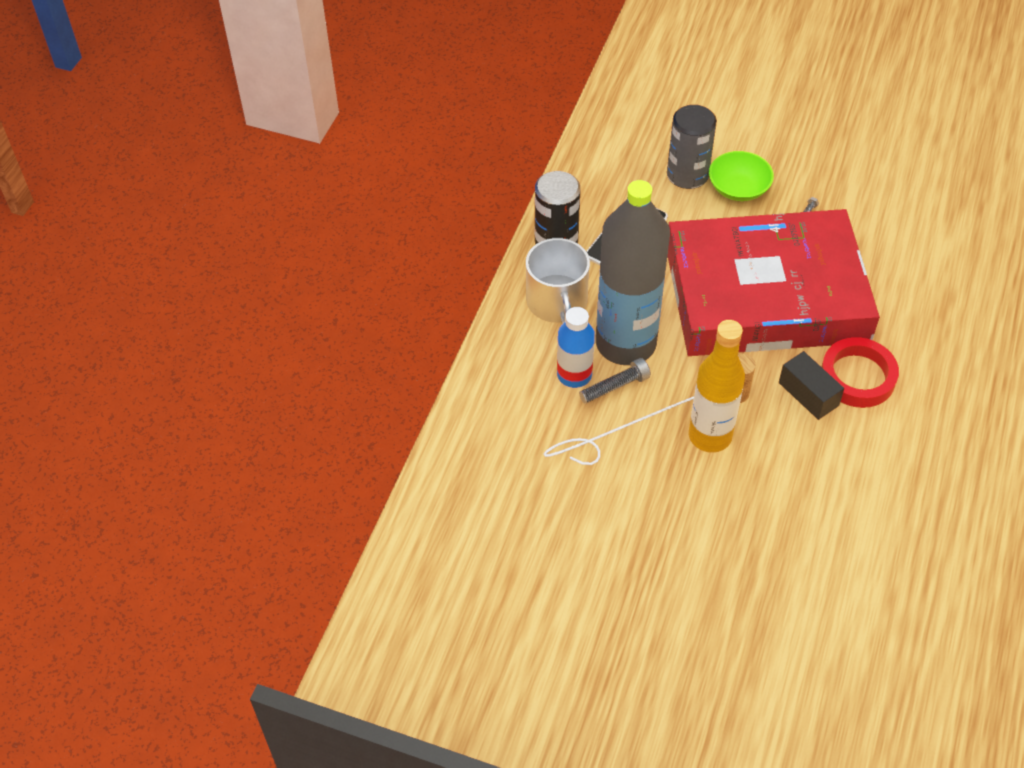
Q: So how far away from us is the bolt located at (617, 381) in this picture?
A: ~1.95 m
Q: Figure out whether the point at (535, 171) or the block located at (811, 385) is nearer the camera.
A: The block located at (811, 385)
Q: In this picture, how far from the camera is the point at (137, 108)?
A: ~3.61 m
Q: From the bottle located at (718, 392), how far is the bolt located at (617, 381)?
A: ~0.19 m
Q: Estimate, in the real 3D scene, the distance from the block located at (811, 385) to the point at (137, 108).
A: ~2.28 m
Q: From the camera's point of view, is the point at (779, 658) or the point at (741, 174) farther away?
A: The point at (741, 174)
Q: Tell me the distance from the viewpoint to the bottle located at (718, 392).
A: ~1.80 m
